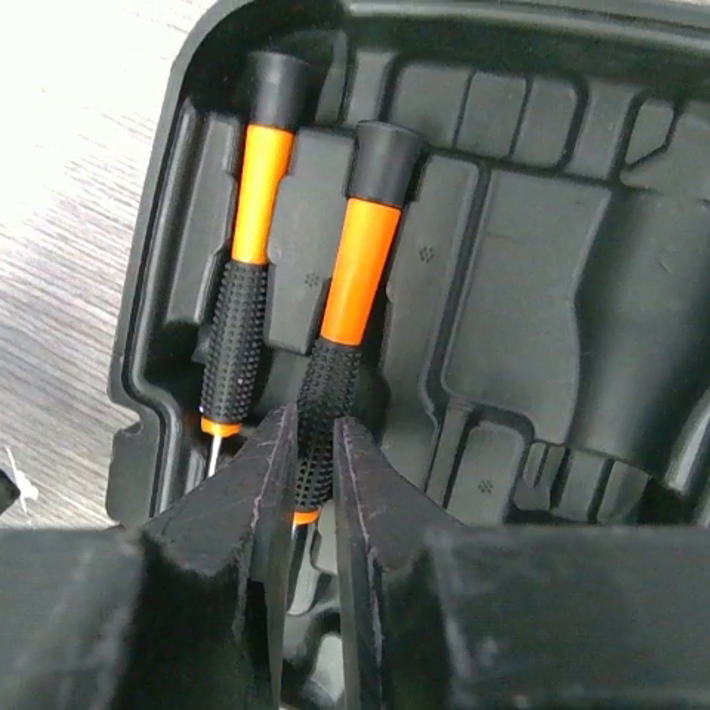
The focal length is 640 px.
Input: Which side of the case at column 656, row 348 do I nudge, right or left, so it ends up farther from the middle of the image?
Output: left
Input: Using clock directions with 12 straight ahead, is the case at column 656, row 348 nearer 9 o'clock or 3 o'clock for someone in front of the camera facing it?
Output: 9 o'clock
